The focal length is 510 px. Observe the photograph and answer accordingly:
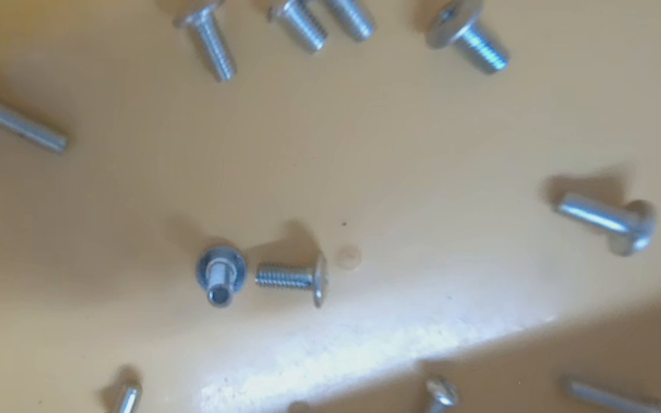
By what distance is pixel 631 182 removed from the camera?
12.5 centimetres

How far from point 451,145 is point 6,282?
104mm

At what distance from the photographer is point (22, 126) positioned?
0.095 meters

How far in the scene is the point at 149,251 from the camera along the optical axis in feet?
0.361

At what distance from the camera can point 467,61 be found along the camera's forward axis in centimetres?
11.2

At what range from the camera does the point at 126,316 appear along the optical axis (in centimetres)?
11.3

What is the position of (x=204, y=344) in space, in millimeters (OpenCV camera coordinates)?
(-31, 31, 118)

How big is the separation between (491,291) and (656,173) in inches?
1.53

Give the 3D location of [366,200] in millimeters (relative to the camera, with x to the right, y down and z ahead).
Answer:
(6, -1, 116)

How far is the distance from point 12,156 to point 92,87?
2.4 centimetres

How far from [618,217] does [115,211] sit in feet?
0.351

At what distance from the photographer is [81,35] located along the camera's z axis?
0.095m

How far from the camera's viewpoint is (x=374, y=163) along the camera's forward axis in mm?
114

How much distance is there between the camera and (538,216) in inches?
4.87

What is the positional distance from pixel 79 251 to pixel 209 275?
0.101 ft

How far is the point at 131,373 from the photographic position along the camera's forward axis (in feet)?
0.384

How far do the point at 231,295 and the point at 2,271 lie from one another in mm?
55

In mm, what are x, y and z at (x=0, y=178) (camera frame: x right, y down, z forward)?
(-74, -6, 99)
